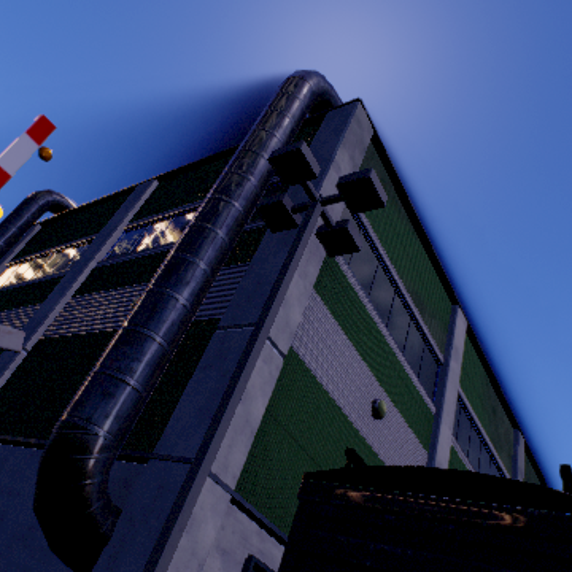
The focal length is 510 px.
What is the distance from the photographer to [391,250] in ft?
46.3

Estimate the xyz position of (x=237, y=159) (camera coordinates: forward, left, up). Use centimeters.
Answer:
(1082, 104, 271)

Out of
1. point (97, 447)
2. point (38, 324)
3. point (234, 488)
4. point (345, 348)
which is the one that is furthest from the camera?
point (38, 324)

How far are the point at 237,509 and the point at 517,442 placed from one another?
17349 mm

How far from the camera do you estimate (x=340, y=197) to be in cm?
900

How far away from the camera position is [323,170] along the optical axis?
11357mm

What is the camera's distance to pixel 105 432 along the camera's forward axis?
702cm

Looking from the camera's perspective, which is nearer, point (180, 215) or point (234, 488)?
point (234, 488)

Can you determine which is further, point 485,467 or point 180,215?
point 485,467

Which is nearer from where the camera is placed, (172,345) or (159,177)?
(172,345)

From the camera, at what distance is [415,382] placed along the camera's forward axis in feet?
46.8

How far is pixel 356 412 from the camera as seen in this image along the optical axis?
1140 centimetres

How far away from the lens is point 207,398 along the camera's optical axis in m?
7.92

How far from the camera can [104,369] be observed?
7.50 metres

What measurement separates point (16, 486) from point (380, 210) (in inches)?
415

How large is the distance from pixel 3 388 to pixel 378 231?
10.4m

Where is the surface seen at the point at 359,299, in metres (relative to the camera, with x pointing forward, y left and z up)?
(12.21, -1.75, -0.31)

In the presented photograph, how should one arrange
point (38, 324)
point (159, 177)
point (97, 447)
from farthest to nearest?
point (159, 177)
point (38, 324)
point (97, 447)

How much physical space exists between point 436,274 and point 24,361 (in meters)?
12.5

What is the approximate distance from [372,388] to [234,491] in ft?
17.7

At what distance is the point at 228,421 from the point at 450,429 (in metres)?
10.7

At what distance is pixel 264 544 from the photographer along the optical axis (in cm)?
838

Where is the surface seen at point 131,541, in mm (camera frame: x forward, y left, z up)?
(6677, 2045, -3363)
